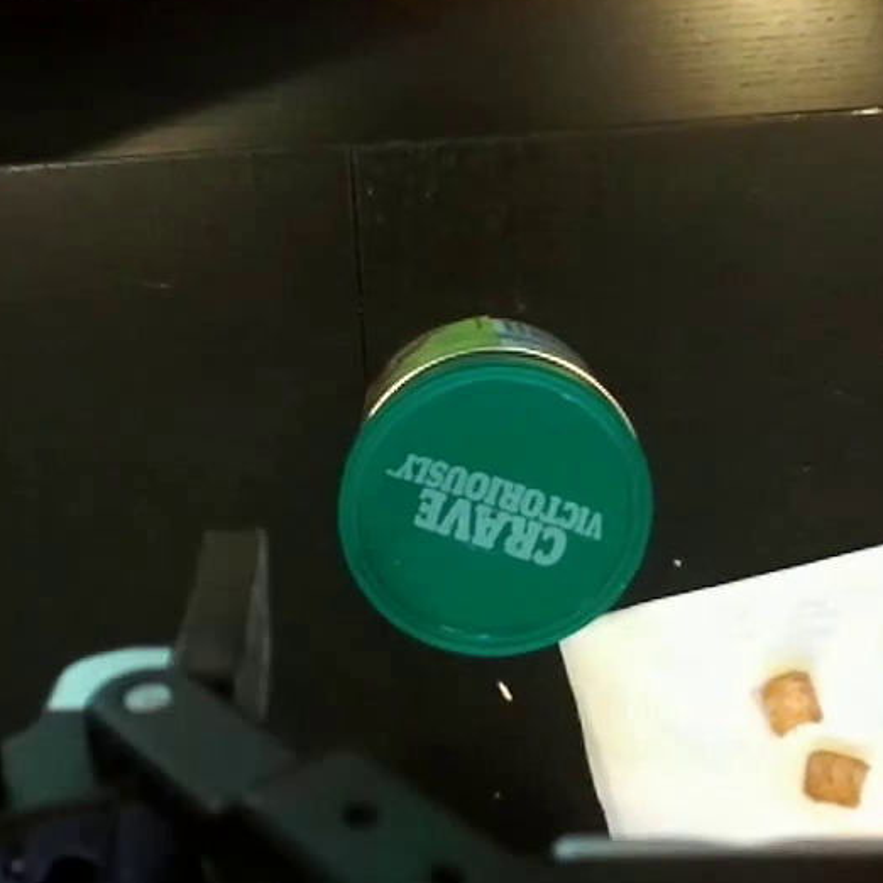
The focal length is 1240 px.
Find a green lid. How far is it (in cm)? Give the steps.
Location: (494, 477)
Edge pixels: (340, 505), (650, 505)
Apparent span = 650 − 340 = 310 px
Actual span ≈ 8.7 cm
Distance = focal length × actual span / apparent span = 1240 × 8.7 / 310 = 34.8 cm
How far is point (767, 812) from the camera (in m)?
0.445
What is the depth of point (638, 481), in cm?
34.8
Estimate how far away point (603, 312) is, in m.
0.407
